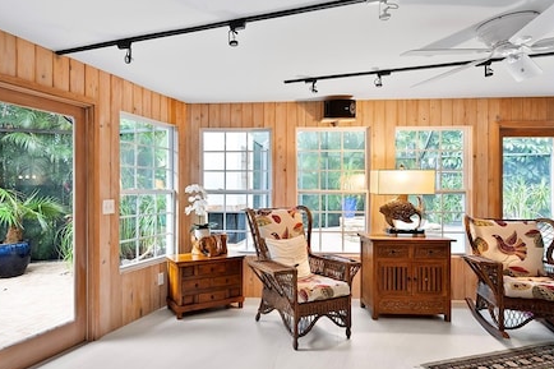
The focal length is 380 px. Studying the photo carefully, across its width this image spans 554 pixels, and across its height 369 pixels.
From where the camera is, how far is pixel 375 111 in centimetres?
463

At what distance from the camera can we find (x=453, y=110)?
4668mm

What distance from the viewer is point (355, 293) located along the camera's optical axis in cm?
452

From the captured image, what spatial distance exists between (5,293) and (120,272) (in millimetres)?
1060

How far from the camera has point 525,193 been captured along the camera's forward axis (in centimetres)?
480

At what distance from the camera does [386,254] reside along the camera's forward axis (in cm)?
391

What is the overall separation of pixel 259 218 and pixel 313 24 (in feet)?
6.27

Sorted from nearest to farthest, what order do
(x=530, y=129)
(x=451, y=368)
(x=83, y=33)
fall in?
(x=83, y=33), (x=451, y=368), (x=530, y=129)

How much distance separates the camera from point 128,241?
358 centimetres

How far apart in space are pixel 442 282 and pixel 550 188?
1941 millimetres

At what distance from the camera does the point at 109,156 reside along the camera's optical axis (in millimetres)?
3253

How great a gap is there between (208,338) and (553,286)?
2829 mm

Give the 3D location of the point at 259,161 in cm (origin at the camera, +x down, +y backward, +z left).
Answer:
(-28, -464, 23)

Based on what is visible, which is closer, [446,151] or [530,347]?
[530,347]

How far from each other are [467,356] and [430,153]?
235 cm

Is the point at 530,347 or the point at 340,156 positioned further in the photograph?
the point at 340,156

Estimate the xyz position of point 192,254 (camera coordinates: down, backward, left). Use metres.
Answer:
(0.75, -3.97, 0.91)

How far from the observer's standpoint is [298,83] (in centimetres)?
386

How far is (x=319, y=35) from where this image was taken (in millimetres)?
2657

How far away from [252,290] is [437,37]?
3.14 metres

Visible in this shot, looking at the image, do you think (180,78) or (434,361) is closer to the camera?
(434,361)

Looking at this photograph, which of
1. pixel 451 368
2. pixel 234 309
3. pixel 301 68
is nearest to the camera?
pixel 451 368

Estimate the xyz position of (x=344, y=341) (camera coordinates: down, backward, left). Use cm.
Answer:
(131, -329, -54)
